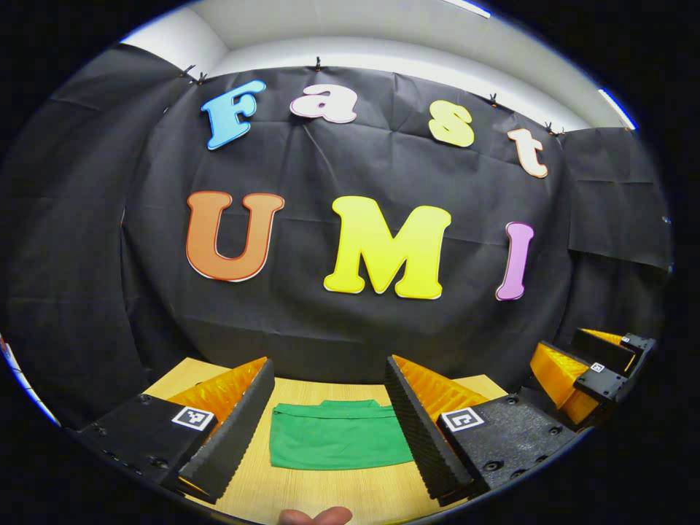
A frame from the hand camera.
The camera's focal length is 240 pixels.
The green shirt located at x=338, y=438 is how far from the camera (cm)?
The depth is 39 cm.

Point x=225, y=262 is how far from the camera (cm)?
The depth is 60 cm.

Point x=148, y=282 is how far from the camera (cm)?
The depth is 55 cm.

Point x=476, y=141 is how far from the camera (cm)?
The depth is 63 cm.

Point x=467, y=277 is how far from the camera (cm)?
The depth is 63 cm.

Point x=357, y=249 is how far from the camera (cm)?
The depth is 62 cm.

